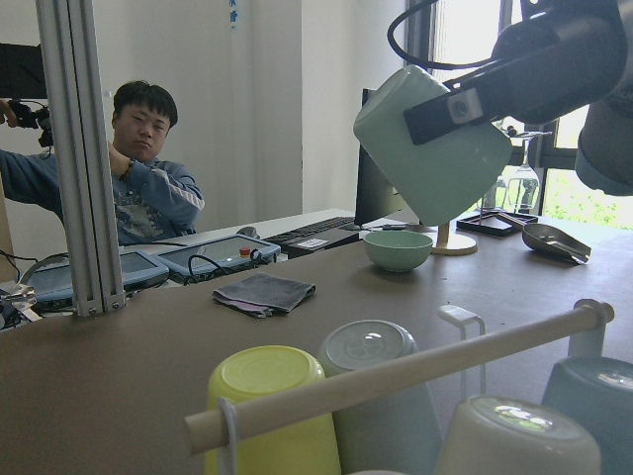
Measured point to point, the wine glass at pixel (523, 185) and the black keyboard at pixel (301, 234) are 66.1 cm apart.
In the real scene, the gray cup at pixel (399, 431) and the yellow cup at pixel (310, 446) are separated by 5.6 cm, point to point.
